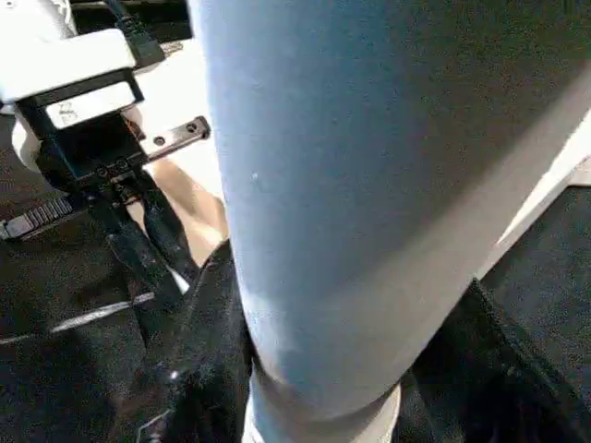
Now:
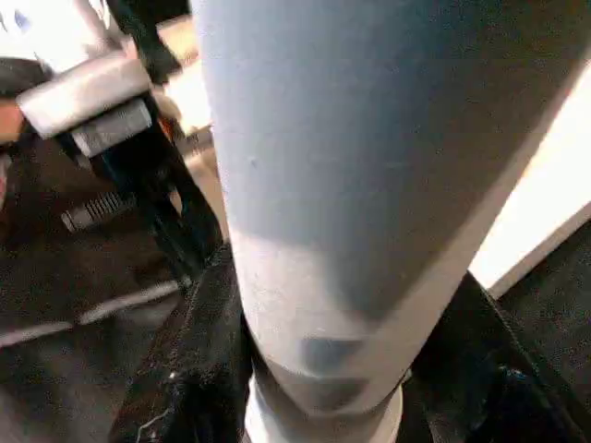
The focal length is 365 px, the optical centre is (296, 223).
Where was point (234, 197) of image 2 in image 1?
moved
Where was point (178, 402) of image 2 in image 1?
on the gripper
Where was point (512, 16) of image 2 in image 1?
on the gripper
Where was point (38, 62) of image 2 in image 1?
out of view
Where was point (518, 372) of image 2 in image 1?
on the gripper
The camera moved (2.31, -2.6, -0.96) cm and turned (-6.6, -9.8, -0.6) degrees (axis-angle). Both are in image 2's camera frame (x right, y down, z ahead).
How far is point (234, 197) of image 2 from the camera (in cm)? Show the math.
Match in image 1: it moved, so can't triangulate
Depth by eye ≈ 5.7 cm
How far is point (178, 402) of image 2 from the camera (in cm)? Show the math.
Match in image 1: it moves with the camera, so can't triangulate
Depth by eye ≈ 5.6 cm
